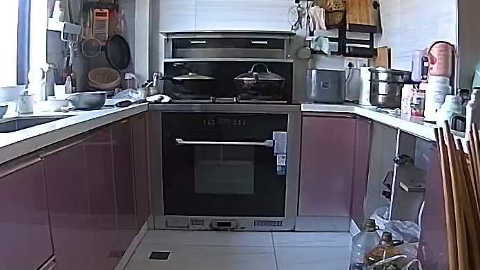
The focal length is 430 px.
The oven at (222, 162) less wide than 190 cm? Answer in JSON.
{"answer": true}
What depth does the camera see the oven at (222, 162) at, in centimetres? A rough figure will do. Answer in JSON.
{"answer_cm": 255}
